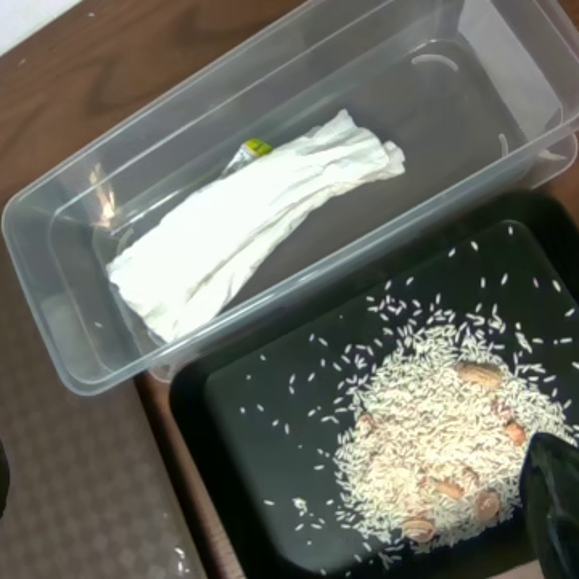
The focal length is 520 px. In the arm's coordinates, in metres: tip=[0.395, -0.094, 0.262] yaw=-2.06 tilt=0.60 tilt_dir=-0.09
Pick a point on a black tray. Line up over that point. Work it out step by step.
Black tray: at (256, 460)
Going straight down, the gripper lands at: (361, 386)
Gap right in the picture: about -0.072 m
Gap up in the picture: about -0.053 m
Picture right, in the arm's axes = (cos(yaw), sin(yaw)) = (cos(-2.06), sin(-2.06)) = (-0.470, -0.883)
Picture up, in the arm's axes = (-sin(yaw), cos(yaw)) = (0.883, -0.470)
Move = gap right * picture right + gap up * picture up = -0.072 * (-0.470, -0.883) + (-0.053) * (0.883, -0.470) = (-0.013, 0.088) m
Goal = tip + move = (0.395, -0.094) + (-0.013, 0.088) = (0.382, -0.006) m
Distance to move = sqrt((-0.013)^2 + 0.088^2) = 0.089 m
Lined up before moving (within 0.02 m)? 0.089 >= 0.02, so no
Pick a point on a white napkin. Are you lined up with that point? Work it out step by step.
White napkin: at (177, 274)
Going straight down, the gripper lands at: (361, 386)
Gap right in the picture: about -0.117 m
Gap up in the picture: about 0.074 m
Picture right, in the arm's axes = (cos(yaw), sin(yaw)) = (cos(-2.06), sin(-2.06)) = (-0.470, -0.883)
Picture up, in the arm's axes = (-sin(yaw), cos(yaw)) = (0.883, -0.470)
Move = gap right * picture right + gap up * picture up = -0.117 * (-0.470, -0.883) + 0.074 * (0.883, -0.470) = (0.120, 0.069) m
Goal = tip + move = (0.395, -0.094) + (0.120, 0.069) = (0.515, -0.025) m
Distance to move = sqrt(0.120^2 + 0.069^2) = 0.138 m
Lined up (within 0.02 m)? 0.138 >= 0.02, so no
